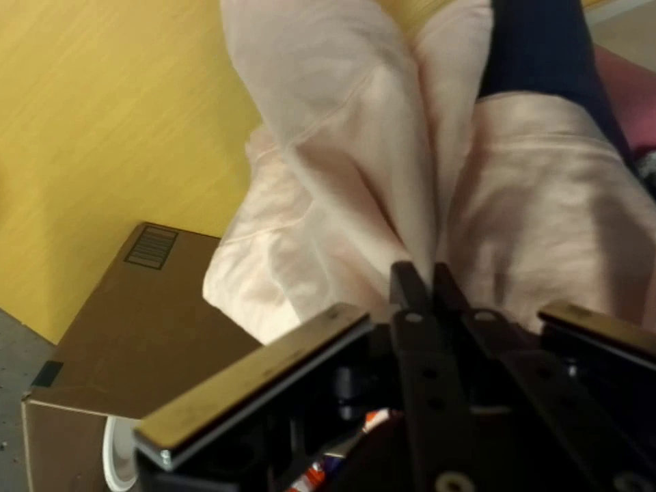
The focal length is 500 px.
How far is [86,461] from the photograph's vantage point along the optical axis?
0.552 meters

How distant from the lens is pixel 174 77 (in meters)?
0.505

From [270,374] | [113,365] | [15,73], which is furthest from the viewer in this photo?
[15,73]

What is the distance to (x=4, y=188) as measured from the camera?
57.4 cm

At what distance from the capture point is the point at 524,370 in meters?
0.098

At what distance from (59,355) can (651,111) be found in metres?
0.442

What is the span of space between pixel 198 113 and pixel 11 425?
0.431 meters

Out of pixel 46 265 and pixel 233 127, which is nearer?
pixel 233 127

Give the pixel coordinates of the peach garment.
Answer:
[515, 198]

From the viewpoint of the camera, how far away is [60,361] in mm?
405

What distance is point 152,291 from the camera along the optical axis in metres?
0.503

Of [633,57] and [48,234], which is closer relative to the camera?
[633,57]

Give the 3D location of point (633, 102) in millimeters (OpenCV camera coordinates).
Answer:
(158, -74, 257)

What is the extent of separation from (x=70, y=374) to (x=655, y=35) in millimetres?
515

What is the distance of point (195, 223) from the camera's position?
23.36 inches

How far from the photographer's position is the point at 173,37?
485mm

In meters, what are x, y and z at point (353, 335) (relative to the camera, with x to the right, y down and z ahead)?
(0.006, 0.021, 0.118)

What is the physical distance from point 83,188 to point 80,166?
0.091 ft
